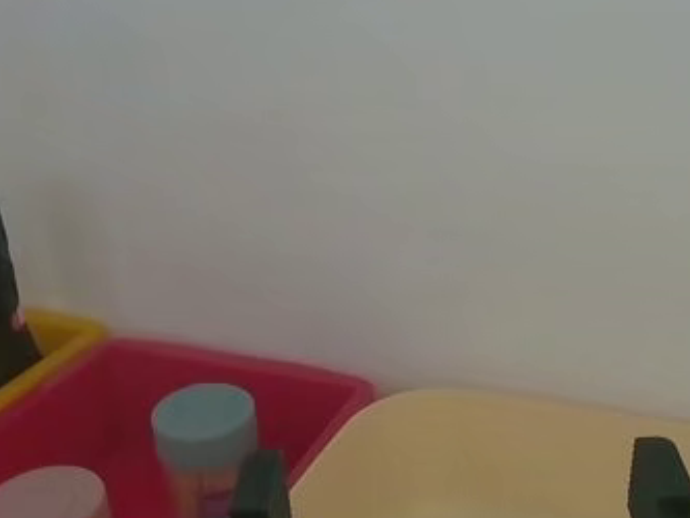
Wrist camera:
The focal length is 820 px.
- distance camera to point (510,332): 41.7 centimetres
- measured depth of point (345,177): 42.7 centimetres
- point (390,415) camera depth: 41.6 centimetres
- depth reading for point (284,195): 44.7 centimetres
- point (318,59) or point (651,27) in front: point (651,27)
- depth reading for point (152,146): 47.1 centimetres
